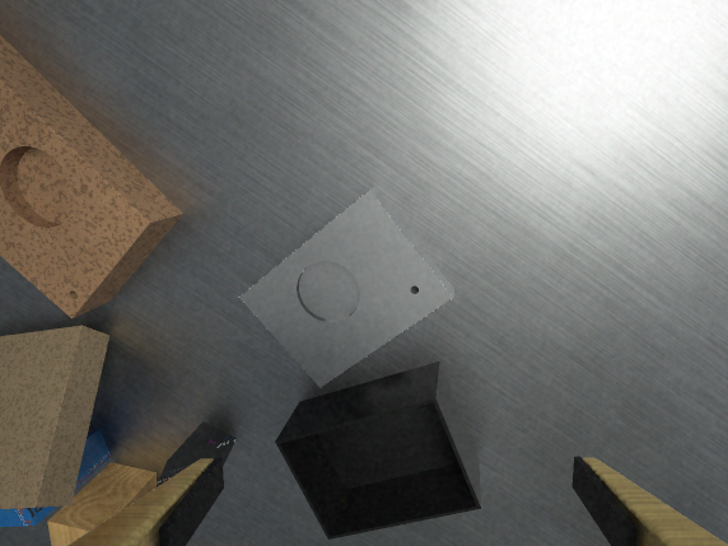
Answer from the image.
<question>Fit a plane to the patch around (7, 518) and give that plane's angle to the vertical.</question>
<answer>90°</answer>
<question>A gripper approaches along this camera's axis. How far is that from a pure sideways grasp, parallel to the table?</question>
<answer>69°</answer>
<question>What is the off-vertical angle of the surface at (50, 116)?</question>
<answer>1°</answer>
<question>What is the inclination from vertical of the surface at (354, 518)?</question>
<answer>0°</answer>
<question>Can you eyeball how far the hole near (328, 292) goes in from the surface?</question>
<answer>0.5 centimetres</answer>
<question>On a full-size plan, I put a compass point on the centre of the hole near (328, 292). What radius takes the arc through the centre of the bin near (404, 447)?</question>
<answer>13.1 centimetres</answer>
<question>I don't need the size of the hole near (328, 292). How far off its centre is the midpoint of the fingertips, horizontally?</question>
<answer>7.8 centimetres</answer>
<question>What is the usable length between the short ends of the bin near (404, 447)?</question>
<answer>11.8 centimetres</answer>
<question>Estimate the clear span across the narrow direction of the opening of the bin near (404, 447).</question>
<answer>8.9 centimetres</answer>
